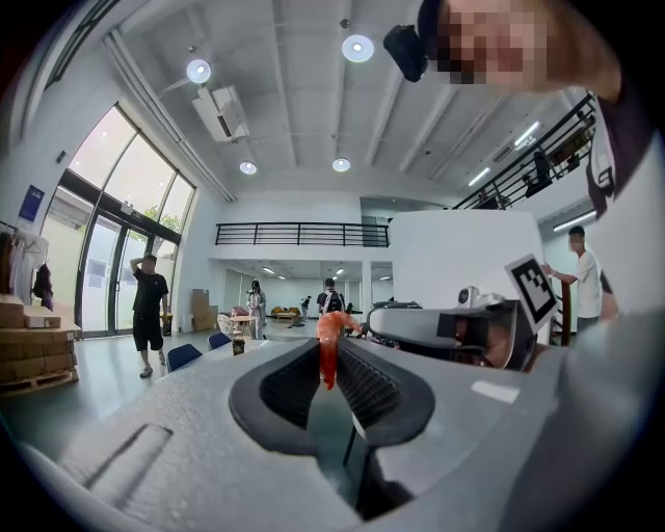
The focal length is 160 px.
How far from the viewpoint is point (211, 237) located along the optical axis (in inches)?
189.74

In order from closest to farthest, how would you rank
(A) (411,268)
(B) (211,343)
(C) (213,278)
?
(B) (211,343), (A) (411,268), (C) (213,278)

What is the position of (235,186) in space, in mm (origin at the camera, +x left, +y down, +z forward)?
(3884, -3175, 5445)

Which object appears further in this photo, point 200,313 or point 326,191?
point 326,191

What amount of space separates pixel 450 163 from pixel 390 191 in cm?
293.2

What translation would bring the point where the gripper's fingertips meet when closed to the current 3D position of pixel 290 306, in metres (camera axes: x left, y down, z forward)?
(2.303, 2.329, 8.507)

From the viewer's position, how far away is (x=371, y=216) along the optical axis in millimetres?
7453

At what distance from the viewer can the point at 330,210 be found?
5532 mm

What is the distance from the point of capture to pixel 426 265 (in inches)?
128.85

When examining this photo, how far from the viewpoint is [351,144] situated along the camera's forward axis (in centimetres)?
477.9

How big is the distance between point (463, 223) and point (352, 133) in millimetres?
4551

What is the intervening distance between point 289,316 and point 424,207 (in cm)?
885.4

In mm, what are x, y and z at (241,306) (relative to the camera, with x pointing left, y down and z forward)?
(4522, 2125, 7212)

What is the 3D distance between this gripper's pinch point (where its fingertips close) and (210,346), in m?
1.623

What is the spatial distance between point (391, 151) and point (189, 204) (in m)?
7.238

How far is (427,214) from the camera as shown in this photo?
3.171 m

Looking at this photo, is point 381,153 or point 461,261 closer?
point 461,261

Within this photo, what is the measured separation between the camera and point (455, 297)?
239.8 cm

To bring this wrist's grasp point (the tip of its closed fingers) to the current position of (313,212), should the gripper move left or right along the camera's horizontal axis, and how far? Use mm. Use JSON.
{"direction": "left", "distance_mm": 639}

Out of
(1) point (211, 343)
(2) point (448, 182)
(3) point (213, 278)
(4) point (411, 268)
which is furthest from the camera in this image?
(2) point (448, 182)

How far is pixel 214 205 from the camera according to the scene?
482.6 centimetres

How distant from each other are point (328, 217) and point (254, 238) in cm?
273.2

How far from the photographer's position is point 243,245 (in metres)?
4.959

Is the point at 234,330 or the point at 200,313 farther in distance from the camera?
the point at 200,313

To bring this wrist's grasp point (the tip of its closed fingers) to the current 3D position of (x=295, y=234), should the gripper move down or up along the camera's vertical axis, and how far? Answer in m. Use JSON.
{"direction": "up", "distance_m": 1.081}

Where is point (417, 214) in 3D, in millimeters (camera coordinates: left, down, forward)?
(-2170, -1251, 3559)

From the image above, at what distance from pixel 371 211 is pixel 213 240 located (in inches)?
273.24
